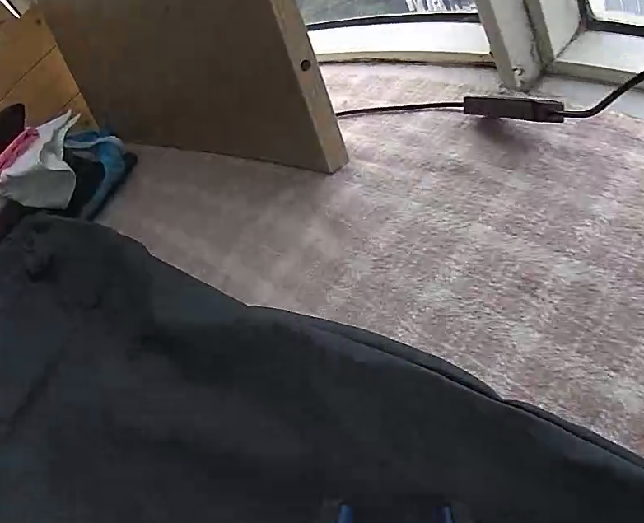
### Which one is farther, camera-wise: the trousers located at 268,461 or the point at 124,472?
a: the trousers located at 268,461 b: the point at 124,472
b

### Which one is farther, camera-wise: the point at 155,316 or the point at 395,450?
a: the point at 155,316 b: the point at 395,450
a

### Which one is farther, camera-wise: the point at 387,8 or the point at 482,110?
a: the point at 482,110 b: the point at 387,8
b

### Which one is farther, camera-wise: the point at 278,389 or the point at 534,456?
a: the point at 534,456 b: the point at 278,389
b

